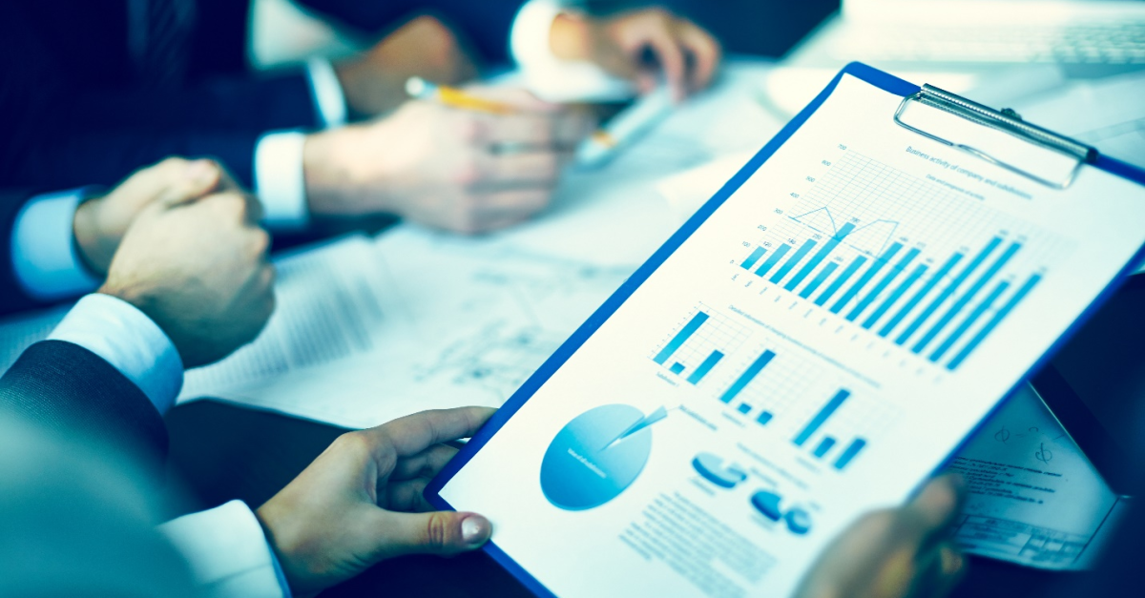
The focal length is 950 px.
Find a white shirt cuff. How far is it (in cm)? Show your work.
Location: (126, 345)
Edge pixels: (74, 306), (181, 386)
Size in the image = √((181 − 74)² + (386 − 306)²) = 134 px
Physical size ≈ 7.6 cm
Depth = focal length × physical size ÷ size in the image = 950 × 7.6 ÷ 134 = 53.9 cm
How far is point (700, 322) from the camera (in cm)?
45.6
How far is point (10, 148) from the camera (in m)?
0.750
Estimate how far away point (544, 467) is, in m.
0.450
